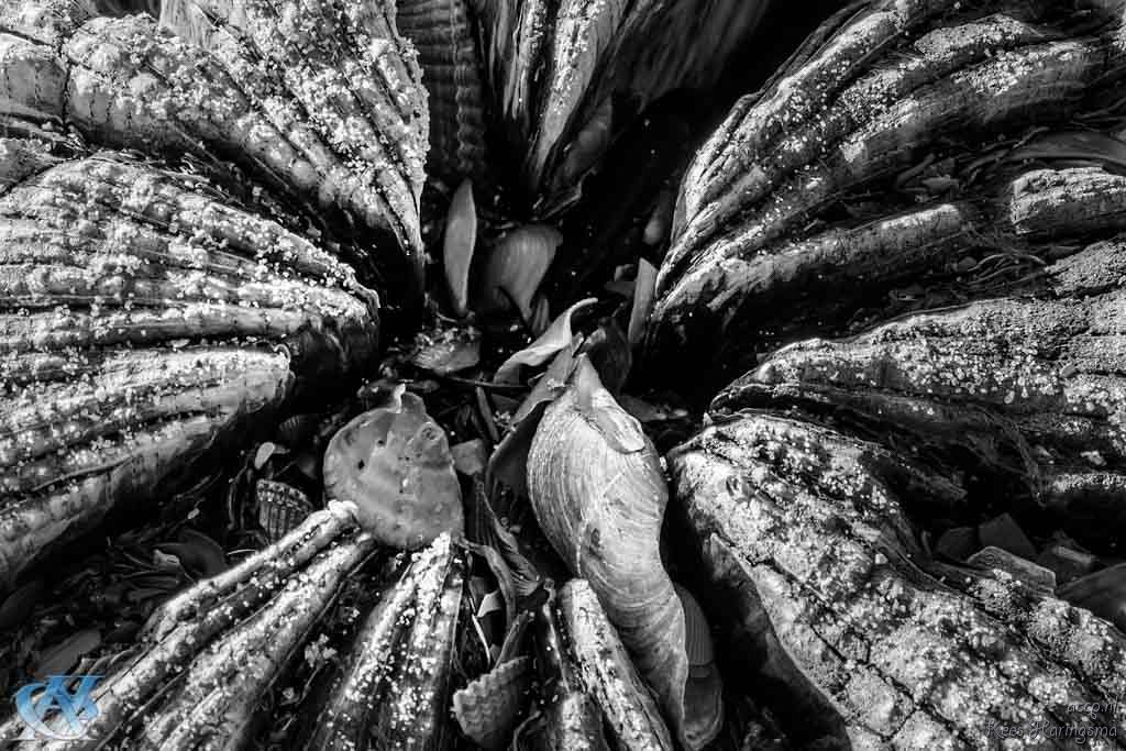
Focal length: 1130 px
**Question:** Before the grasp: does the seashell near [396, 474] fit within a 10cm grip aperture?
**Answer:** yep

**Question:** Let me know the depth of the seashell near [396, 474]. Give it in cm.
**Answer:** around 45.4cm

